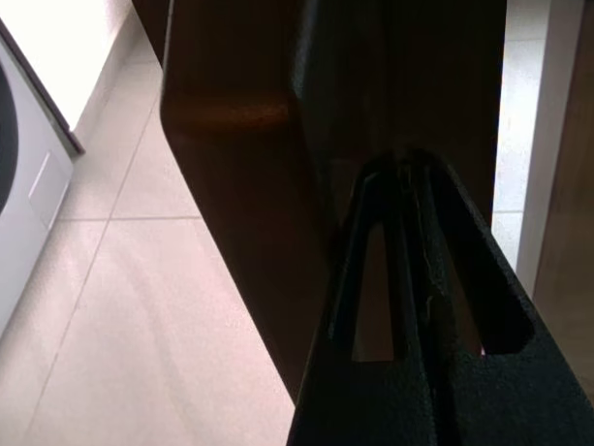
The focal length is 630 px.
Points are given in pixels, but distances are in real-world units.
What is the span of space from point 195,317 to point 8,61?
2.189ft

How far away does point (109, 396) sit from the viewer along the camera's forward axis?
49.66 inches

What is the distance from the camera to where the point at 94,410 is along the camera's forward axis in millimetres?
1251

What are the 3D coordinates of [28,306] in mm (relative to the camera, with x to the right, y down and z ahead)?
(-587, 182, 1426)

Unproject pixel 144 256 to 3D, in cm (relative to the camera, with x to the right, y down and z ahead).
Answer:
(-34.3, 7.4, 144.9)

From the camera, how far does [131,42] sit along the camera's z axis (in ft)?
6.331

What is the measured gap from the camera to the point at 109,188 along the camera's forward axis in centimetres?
159.6

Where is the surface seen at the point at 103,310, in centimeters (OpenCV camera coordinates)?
(-41.4, 18.7, 138.4)

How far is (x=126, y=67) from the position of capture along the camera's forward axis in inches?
73.59

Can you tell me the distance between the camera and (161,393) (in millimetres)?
1243

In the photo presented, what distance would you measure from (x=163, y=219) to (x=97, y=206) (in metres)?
0.188

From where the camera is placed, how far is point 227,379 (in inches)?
48.47

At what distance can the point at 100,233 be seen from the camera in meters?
1.514

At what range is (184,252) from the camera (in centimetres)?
143.4

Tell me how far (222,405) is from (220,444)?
71 millimetres

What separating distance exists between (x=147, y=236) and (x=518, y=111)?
94.2 cm

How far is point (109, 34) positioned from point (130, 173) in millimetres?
484
